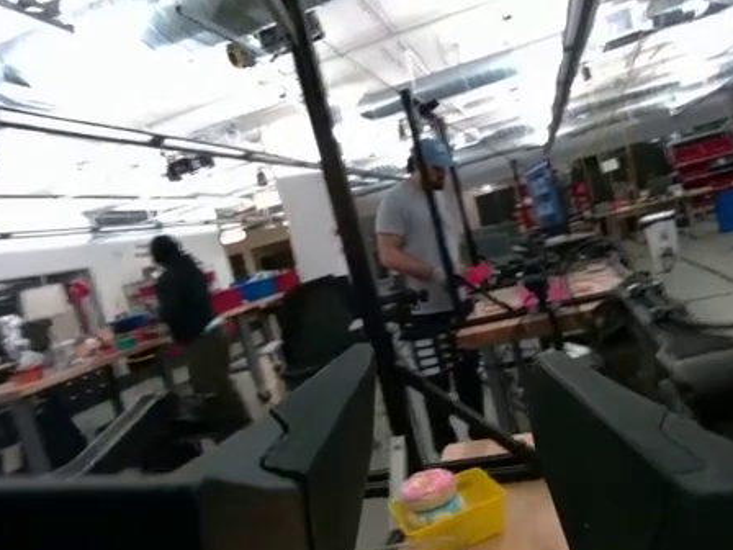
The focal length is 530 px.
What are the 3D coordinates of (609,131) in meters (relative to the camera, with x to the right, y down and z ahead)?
(2.671, -1.573, 5.630)

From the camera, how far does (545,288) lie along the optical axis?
204.1cm

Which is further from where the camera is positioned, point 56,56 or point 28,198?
point 28,198

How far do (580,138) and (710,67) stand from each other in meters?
1.507

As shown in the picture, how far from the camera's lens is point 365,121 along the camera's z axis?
5444 mm

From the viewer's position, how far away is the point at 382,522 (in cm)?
86.7

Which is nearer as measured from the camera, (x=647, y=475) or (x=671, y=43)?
(x=647, y=475)

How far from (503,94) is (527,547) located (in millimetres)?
5439

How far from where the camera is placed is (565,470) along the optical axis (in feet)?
0.273

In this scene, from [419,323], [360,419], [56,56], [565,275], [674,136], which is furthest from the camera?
[674,136]

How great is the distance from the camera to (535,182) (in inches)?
140.91

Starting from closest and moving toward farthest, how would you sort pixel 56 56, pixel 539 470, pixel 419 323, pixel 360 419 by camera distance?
pixel 360 419
pixel 539 470
pixel 419 323
pixel 56 56

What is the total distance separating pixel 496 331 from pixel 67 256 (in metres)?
4.470

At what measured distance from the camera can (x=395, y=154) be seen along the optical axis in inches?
216.52

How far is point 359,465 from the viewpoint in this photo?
89 millimetres

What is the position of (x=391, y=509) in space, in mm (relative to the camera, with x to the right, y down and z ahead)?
(39, 348, 785)

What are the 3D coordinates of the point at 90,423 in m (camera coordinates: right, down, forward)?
(-1.958, 1.058, 3.935)

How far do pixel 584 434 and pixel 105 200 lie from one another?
19.185 feet

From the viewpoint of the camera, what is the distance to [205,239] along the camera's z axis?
18.408 ft

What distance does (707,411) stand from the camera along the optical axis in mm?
320

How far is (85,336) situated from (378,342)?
11.404 ft

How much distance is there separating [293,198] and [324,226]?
1.465 ft

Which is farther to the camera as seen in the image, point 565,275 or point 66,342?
point 66,342
